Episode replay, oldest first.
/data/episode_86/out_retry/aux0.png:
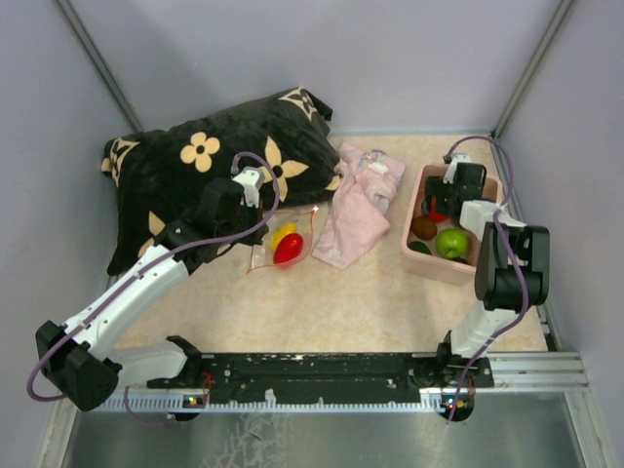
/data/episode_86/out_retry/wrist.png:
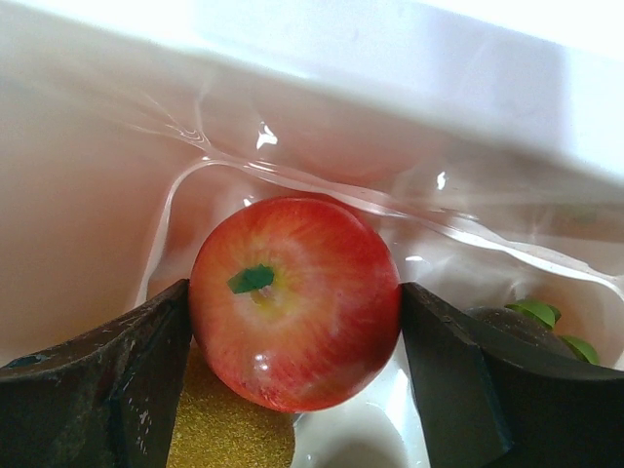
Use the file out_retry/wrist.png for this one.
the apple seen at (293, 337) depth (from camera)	111 mm
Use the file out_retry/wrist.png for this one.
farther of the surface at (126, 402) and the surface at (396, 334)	the surface at (396, 334)
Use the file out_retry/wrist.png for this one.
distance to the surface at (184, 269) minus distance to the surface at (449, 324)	84 mm
